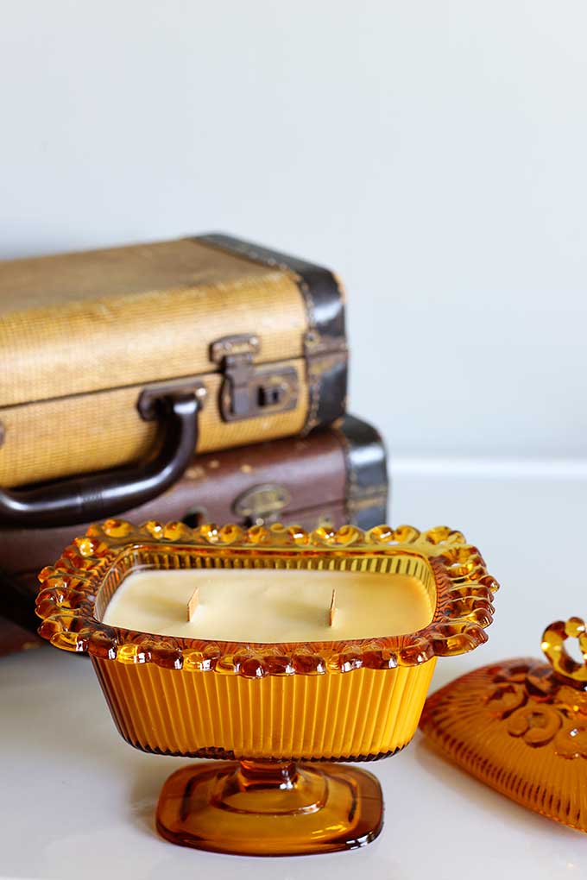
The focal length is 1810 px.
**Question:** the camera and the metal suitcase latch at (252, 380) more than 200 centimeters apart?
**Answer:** No.

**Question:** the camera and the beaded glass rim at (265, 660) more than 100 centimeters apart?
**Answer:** No.

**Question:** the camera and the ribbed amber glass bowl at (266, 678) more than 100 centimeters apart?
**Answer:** No.

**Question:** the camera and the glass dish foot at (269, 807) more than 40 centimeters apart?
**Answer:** Yes.

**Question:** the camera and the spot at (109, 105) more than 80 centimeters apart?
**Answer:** Yes.

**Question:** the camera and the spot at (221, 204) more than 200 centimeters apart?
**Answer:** No.

